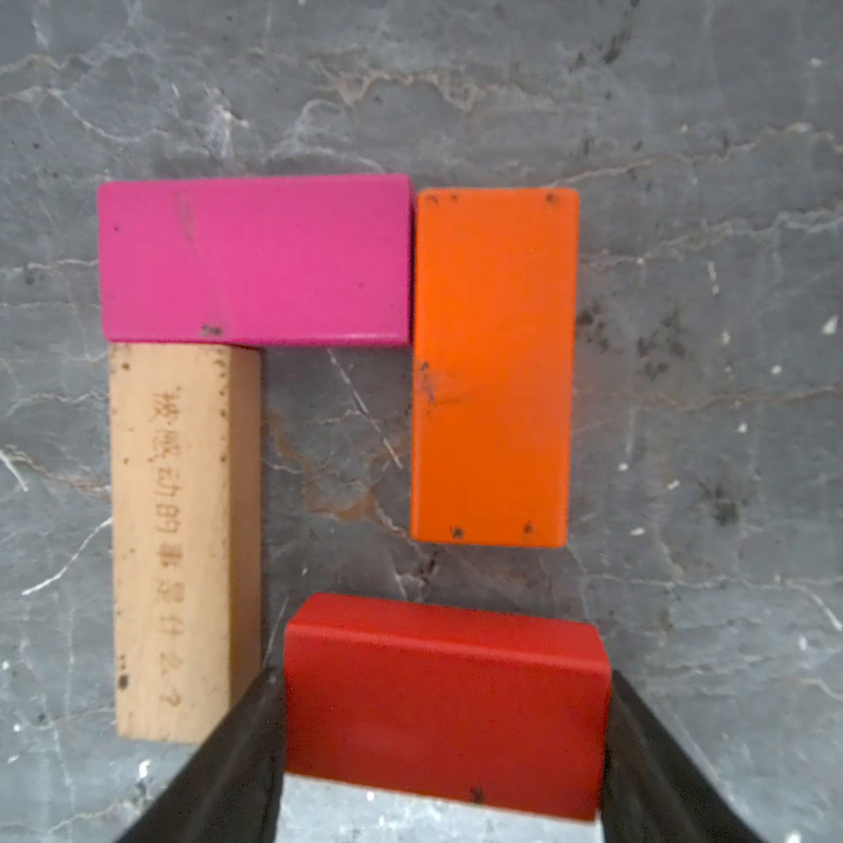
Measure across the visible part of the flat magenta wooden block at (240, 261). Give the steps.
Real size ≈ 6.0 cm
Edge pixels: (99, 261), (412, 261)
Size in the image = 412 − 99 = 313 px
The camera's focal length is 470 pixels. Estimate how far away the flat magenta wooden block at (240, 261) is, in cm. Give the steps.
Distance = focal length × real size / size in the image = 470 × 6.0 / 313 = 9.0 cm
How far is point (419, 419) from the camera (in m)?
0.087
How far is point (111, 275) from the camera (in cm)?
9.0
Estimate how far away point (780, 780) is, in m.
0.102
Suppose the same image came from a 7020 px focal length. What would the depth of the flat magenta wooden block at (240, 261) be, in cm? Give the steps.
Distance = focal length × real size / size in the image = 7020 × 6.0 / 313 = 134.6 cm
